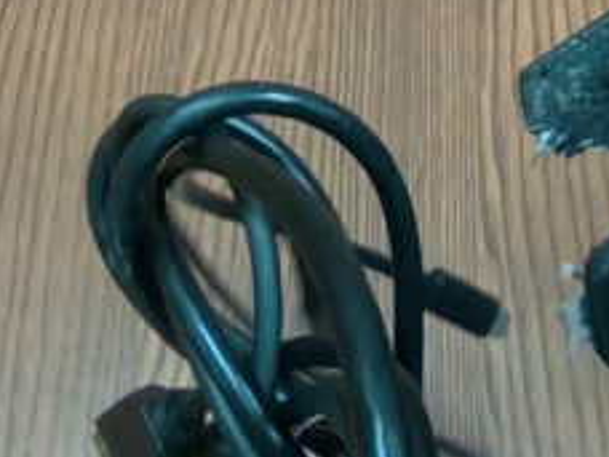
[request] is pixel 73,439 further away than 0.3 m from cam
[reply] yes
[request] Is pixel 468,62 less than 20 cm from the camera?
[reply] no
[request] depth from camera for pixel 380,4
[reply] 49.2 cm.
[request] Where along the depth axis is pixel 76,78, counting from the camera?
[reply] It's about 50.2 cm away.
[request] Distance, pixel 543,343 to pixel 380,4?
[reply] Straight line: 21.5 cm.
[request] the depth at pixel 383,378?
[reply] Close to 9.4 cm.
